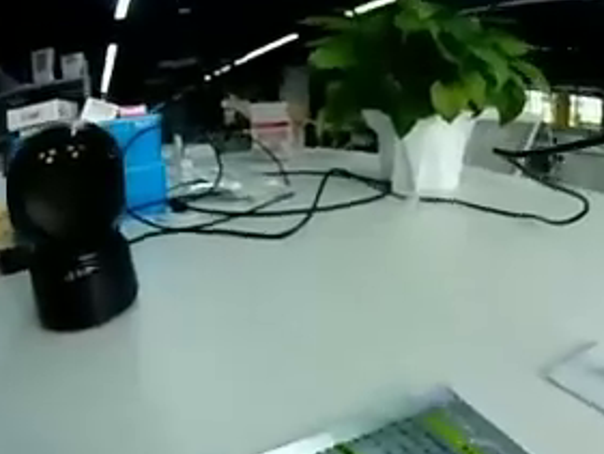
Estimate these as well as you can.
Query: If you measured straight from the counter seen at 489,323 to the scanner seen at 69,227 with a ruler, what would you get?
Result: 27.3 centimeters
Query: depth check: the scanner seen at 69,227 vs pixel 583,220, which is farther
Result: pixel 583,220
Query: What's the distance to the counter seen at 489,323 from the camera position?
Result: 25.0 centimeters
